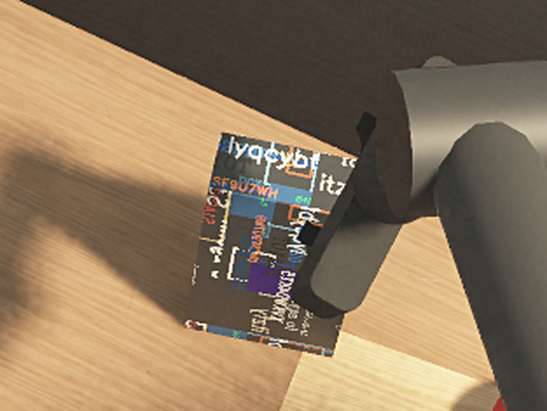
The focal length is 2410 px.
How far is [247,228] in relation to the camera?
1372mm

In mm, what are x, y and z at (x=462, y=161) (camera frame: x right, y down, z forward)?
(77, -18, 984)

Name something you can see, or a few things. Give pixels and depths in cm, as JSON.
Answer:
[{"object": "box", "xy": [263, 243], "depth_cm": 138.4}]

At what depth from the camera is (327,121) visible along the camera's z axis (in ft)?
5.767

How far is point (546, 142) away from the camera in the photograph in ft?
3.284

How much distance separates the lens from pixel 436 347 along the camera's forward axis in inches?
58.87

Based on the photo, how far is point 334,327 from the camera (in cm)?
145.0

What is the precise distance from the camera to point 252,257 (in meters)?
1.399

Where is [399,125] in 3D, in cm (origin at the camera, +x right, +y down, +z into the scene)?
(5.3, -3.4, 101.0)

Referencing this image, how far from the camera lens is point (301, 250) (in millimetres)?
1383

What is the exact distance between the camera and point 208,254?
1.404m
